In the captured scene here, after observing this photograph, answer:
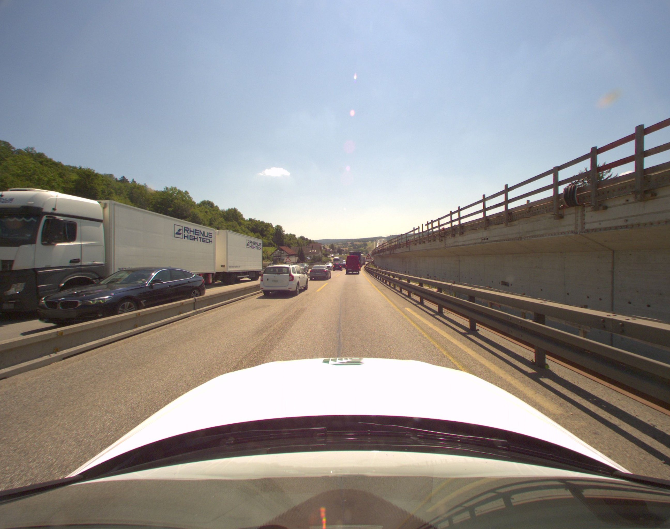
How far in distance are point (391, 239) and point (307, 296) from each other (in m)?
28.2

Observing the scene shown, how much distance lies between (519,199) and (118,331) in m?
13.1

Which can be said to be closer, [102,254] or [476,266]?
[102,254]

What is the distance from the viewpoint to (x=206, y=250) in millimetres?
15741

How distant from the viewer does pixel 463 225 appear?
14.7m

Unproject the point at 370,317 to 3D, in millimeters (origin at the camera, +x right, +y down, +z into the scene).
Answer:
(856, 1518, 7069)

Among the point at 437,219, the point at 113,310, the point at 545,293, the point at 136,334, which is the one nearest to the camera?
the point at 136,334

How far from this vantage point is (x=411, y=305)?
9.12m

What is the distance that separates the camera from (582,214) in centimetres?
742

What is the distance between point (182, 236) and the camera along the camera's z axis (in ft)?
44.3

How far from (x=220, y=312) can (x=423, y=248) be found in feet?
61.3

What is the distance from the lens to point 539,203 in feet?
29.5

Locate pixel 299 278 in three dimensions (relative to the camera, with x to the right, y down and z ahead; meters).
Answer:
(-2.04, 0.78, 12.63)

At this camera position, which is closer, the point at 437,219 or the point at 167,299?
the point at 167,299

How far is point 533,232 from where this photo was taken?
30.7ft

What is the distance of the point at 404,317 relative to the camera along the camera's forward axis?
7.01 m

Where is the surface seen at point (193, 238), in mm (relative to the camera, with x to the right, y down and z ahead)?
(-8455, -1421, 14549)

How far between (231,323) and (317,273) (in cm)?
1658

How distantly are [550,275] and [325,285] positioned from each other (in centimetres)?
1218

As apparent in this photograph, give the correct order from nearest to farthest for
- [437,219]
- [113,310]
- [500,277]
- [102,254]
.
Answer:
[113,310], [102,254], [500,277], [437,219]

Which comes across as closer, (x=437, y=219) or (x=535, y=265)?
(x=535, y=265)

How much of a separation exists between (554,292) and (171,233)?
17.3 metres

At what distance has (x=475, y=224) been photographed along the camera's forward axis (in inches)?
530
